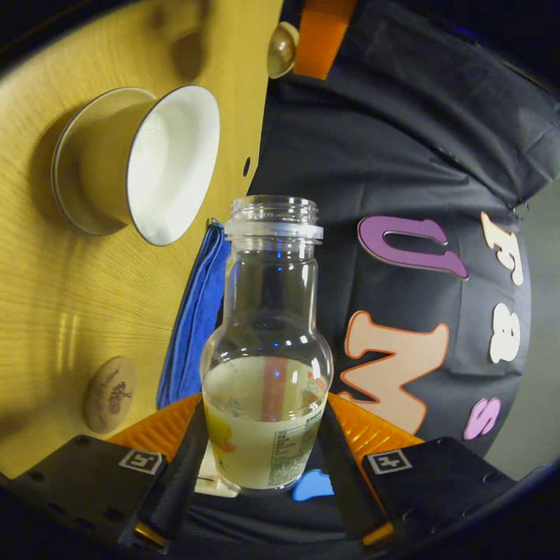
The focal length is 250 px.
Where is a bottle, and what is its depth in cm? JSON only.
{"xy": [265, 372], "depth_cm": 9.1}
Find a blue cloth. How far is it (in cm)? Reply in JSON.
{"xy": [210, 300], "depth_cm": 44.1}
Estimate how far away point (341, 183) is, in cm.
71.3
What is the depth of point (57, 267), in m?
0.102
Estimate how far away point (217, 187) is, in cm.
40.0
